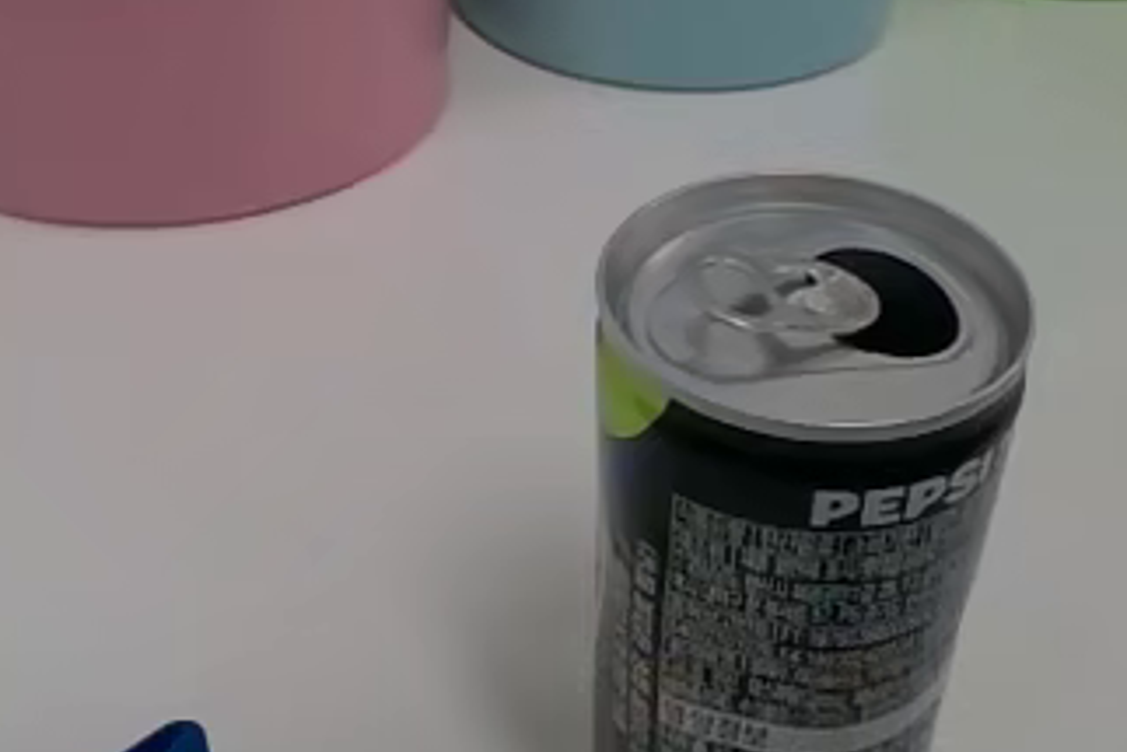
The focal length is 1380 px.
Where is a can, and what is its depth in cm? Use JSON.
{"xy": [799, 445], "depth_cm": 14.9}
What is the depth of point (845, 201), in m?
0.18
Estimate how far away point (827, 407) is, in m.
0.15
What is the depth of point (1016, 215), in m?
0.38
